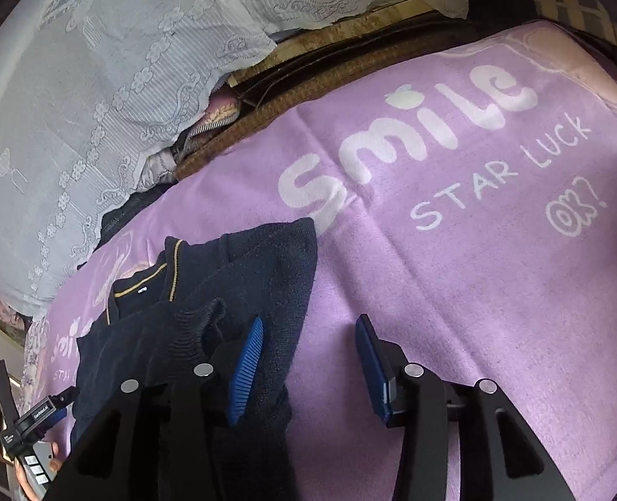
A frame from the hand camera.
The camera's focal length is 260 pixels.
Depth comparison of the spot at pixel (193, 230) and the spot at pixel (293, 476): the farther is the spot at pixel (193, 230).
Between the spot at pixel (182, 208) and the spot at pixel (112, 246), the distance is 277 millimeters.
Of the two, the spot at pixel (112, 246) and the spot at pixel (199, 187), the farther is the spot at pixel (112, 246).
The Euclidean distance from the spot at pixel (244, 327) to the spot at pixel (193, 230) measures 139 millimeters.
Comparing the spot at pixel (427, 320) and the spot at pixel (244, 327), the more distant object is the spot at pixel (244, 327).
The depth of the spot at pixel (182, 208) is 267 millimeters.
